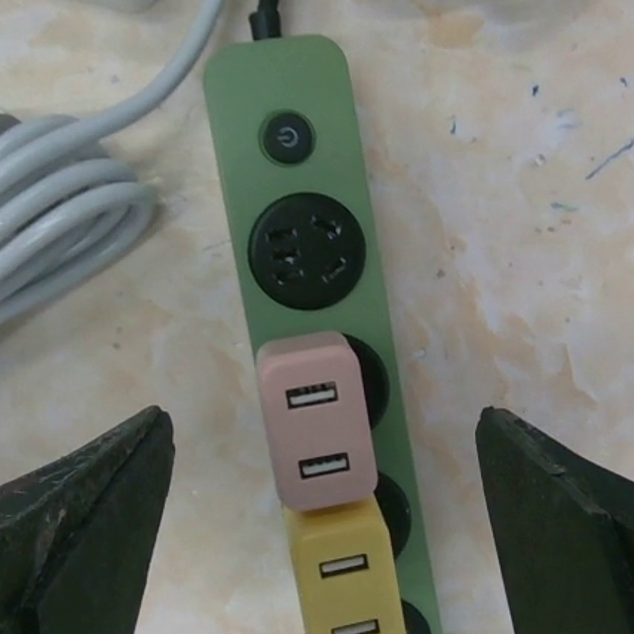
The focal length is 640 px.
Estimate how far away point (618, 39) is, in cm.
23.9
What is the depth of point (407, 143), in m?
0.232
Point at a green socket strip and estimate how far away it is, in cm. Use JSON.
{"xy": [276, 80], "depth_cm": 19.6}
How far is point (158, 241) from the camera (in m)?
0.224
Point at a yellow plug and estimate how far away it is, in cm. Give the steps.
Position in the image: (337, 536)
Edge pixels: (298, 594), (396, 575)
Size in the image = √((396 − 298)² + (594 − 575)²) = 100 px
True size ≈ 2.5 cm
Depth = focal length × true size ÷ size in the image = 640 × 2.5 ÷ 100 = 16.0 cm
